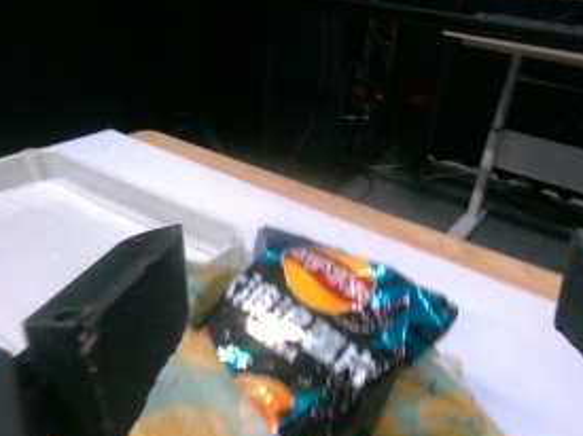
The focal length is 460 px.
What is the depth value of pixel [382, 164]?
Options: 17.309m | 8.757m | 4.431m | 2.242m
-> 2.242m
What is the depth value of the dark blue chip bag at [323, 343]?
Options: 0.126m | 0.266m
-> 0.266m
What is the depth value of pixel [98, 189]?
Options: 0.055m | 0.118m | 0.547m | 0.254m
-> 0.547m
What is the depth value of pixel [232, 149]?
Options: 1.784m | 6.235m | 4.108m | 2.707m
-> 1.784m
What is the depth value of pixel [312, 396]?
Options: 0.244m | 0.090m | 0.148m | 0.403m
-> 0.244m
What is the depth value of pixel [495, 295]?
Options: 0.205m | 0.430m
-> 0.430m
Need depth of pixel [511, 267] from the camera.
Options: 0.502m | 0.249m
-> 0.502m
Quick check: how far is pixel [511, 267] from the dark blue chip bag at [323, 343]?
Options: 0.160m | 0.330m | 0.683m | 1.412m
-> 0.330m
